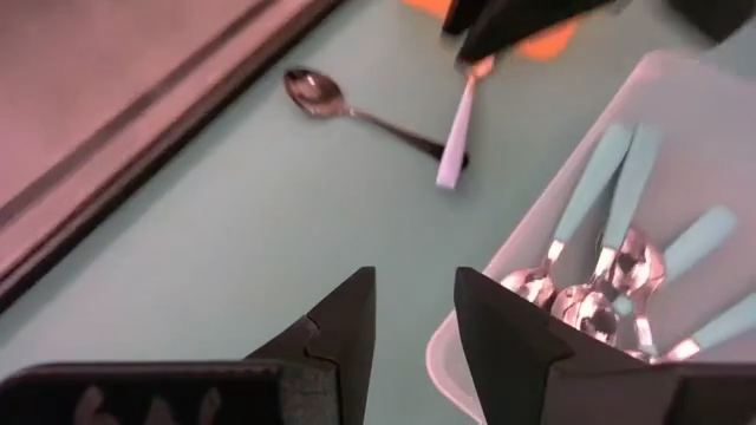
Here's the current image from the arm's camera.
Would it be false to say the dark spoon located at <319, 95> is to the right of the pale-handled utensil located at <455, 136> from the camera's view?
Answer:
yes
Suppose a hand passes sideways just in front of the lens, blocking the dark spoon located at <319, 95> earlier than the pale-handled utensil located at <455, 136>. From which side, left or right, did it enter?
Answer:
left
